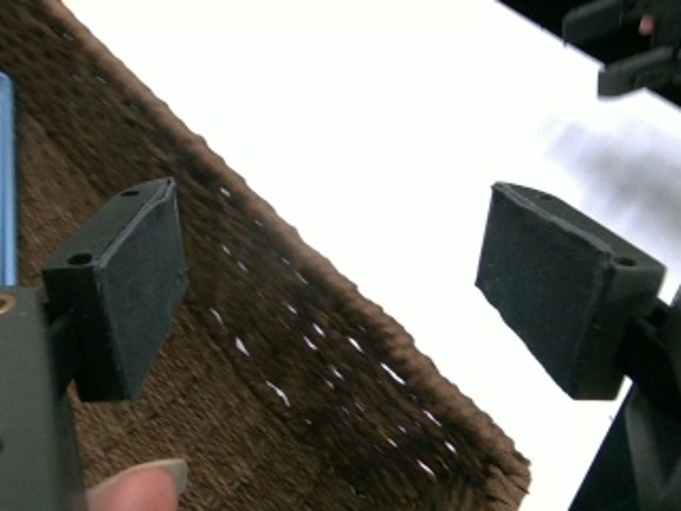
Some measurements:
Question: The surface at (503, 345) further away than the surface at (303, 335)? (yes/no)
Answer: Yes

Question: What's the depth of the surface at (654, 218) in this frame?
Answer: 409 mm

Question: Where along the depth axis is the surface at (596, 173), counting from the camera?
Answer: 426 mm

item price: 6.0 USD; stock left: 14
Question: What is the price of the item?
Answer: 6.0 USD

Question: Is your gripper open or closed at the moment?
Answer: Your gripper is open.

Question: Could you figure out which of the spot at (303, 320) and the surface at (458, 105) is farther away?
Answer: The surface at (458, 105)

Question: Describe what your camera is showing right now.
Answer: A brown, fuzzy-looking cloth with a thick edge lies on a bright white surface, with dark gripper jaws on both sides, a fingertip at the bottom and part of a blue object at the left edge.

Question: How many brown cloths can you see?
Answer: One

